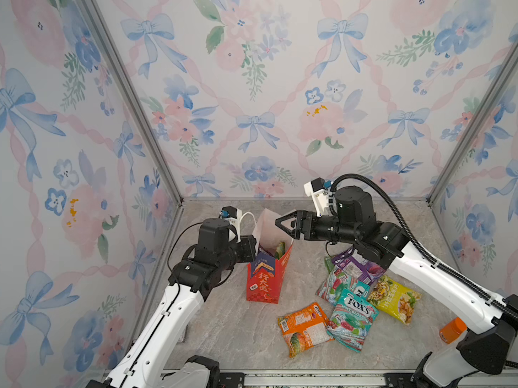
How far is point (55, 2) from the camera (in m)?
0.620
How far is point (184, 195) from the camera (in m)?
1.256
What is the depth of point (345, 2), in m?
0.727
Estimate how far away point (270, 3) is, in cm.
73.3
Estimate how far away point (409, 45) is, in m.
0.800
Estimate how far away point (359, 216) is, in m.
0.512
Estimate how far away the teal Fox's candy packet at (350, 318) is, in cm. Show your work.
Opposite edges: (339, 343), (361, 294)
True span ≈ 17.8 cm
Span in pixels = √((361 - 339)² + (343 - 294)²) = 54 px
Focal length ≈ 270 px
Distance from the camera = focal length · true span / span in pixels = 270 · 17.8 / 54 = 89.0 cm
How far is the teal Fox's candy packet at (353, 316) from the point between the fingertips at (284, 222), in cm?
41.1
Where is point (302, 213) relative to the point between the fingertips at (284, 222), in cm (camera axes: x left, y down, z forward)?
-4.2, -1.9, -8.9
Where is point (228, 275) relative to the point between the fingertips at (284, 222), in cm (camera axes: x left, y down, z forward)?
13.9, 13.4, -0.3
